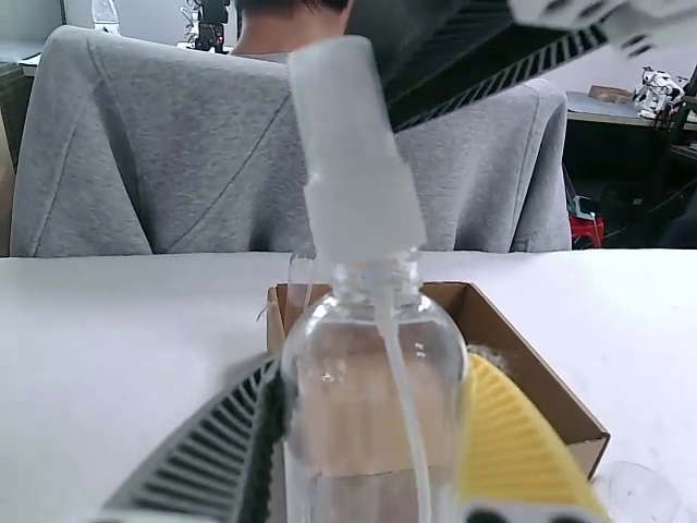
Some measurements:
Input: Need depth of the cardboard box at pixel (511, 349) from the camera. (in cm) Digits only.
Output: 35.5
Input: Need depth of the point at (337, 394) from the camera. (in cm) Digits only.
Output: 10.4
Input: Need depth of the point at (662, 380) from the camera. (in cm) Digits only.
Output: 40.0
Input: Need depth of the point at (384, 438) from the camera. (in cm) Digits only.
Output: 10.3
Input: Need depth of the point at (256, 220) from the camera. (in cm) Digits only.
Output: 52.6
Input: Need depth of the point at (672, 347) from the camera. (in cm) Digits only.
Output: 43.9
